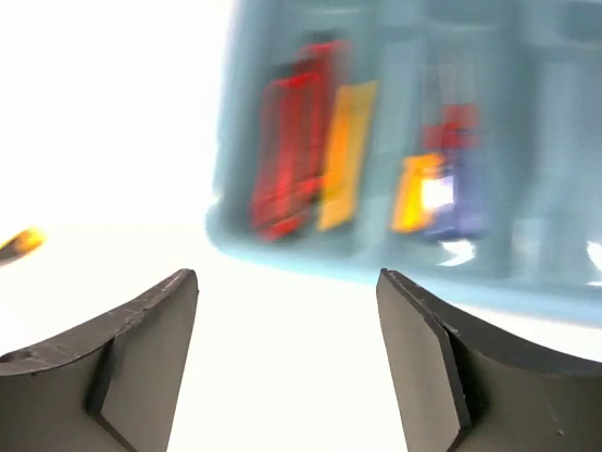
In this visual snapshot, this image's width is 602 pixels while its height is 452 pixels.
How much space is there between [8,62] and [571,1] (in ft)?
1.765

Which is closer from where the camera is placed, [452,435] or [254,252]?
[452,435]

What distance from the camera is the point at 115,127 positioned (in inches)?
15.91

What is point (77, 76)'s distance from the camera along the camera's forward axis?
1.353 feet

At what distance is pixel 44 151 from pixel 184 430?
0.289 metres

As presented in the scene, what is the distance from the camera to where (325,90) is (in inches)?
15.26

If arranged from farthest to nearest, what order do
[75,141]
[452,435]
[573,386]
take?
[75,141], [452,435], [573,386]

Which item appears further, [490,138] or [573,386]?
[490,138]

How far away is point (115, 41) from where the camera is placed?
0.420 m

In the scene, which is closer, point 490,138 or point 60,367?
point 60,367

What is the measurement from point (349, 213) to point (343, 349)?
11.8 cm

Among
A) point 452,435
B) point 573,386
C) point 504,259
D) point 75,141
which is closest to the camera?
point 573,386

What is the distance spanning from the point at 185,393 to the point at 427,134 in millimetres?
312

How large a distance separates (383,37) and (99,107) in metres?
0.283

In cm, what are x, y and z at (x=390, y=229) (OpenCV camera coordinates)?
(7.8, 0.3, 37.8)

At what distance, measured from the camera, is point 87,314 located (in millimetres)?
373

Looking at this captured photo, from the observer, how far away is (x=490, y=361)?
70 mm

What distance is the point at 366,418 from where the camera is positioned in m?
0.364

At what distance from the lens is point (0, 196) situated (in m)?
0.390

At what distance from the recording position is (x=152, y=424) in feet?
0.336

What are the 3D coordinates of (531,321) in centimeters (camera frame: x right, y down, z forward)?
(20.1, 8.3, 37.9)

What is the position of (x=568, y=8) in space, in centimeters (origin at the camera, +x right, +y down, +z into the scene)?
(24.1, -19.6, 38.6)

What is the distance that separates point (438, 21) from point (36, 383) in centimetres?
44.0
